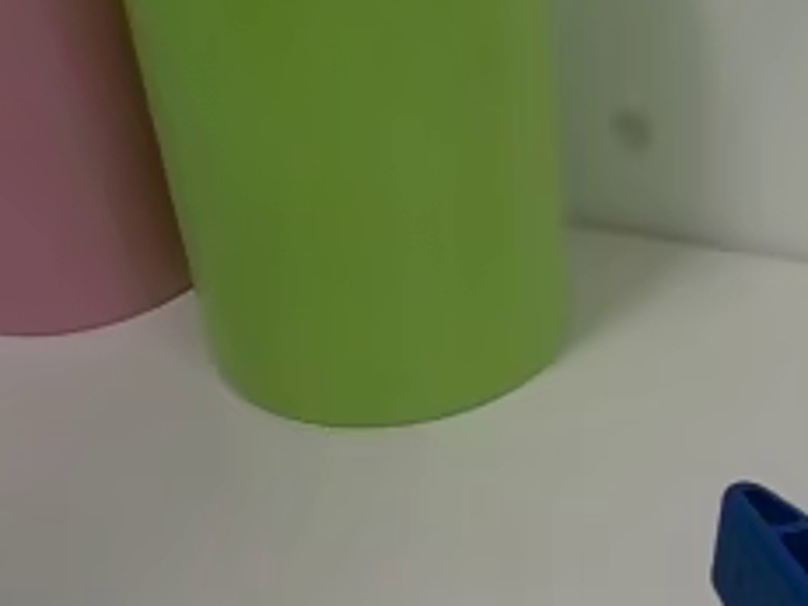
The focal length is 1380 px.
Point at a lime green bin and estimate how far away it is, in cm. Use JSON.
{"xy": [341, 26], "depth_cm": 44.3}
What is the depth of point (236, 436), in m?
0.528
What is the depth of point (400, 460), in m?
0.498
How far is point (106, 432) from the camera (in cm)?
54.7
